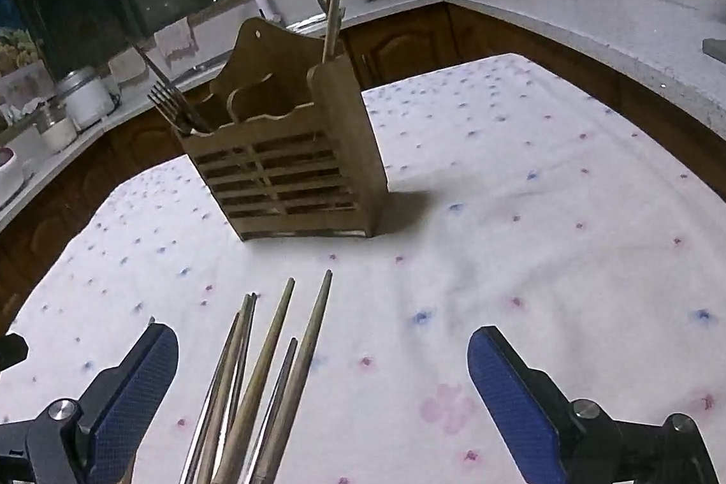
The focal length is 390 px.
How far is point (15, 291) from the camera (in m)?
0.905
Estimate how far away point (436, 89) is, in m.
0.516
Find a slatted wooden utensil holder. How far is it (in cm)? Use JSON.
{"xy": [289, 159], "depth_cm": 29.3}
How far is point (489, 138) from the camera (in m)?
0.360
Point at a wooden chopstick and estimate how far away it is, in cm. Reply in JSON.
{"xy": [268, 467], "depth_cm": 17.9}
